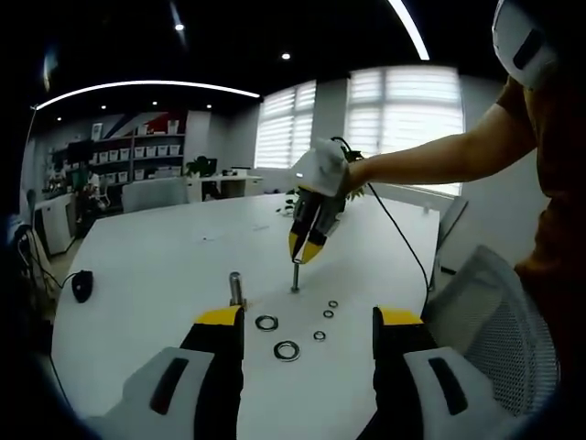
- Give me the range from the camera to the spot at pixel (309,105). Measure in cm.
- About 309.5 centimetres from the camera.
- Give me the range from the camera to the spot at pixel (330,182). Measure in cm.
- About 25.9 centimetres from the camera.
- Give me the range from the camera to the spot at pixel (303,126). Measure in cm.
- About 327.3 centimetres from the camera.
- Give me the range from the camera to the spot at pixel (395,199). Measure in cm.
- About 232.4 centimetres from the camera.
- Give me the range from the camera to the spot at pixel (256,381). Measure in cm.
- About 16.9 centimetres from the camera.
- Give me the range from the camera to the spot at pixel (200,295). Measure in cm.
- About 30.8 centimetres from the camera.
